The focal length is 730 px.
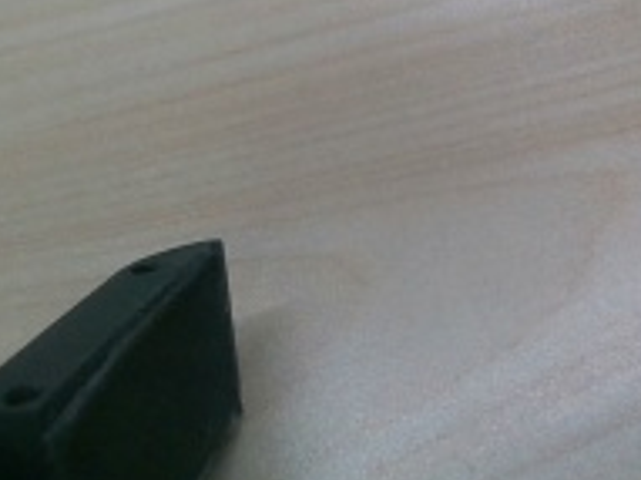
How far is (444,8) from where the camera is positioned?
132 millimetres

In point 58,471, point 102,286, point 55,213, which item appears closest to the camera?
point 58,471

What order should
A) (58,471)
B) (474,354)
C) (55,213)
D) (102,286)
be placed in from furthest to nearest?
(55,213) > (474,354) > (102,286) > (58,471)

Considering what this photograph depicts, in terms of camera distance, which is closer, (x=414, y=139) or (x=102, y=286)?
(x=102, y=286)

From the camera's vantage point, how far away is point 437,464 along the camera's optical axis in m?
0.095

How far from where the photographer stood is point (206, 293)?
8.4 cm

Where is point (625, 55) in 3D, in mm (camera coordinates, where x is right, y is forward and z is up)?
(54, 120, 33)

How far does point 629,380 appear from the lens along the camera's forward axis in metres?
0.095

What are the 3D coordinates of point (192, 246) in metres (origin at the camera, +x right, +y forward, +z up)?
(-0.014, 0.087, -0.001)

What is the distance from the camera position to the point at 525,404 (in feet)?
0.315

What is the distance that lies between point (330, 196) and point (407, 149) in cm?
1.5

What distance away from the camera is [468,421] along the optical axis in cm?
9.6

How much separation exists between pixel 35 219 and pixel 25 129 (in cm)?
1.8

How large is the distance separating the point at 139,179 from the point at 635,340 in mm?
81

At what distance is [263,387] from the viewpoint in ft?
0.342

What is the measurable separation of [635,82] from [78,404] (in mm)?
99

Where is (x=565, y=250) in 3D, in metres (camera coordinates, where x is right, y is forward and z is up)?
(0.037, 0.105, -0.002)

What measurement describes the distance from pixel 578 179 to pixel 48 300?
82 millimetres

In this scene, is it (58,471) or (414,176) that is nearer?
(58,471)

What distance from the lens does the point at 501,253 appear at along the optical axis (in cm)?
10.7

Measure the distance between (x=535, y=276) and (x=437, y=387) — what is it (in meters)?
0.022

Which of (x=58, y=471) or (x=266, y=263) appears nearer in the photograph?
(x=58, y=471)

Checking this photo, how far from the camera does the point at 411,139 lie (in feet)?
0.391
